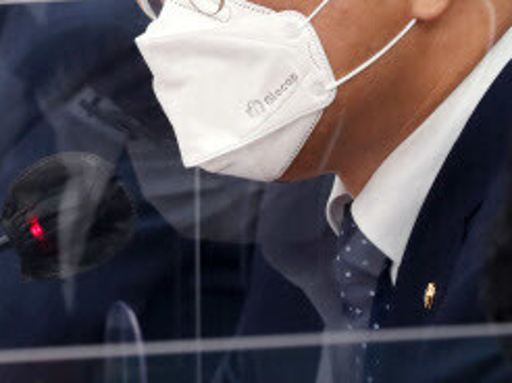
Query: How far away from the viewer does the white face mask seen at (244, 80) sit? Answer in cm. A rough figure will do.
Result: 125 cm
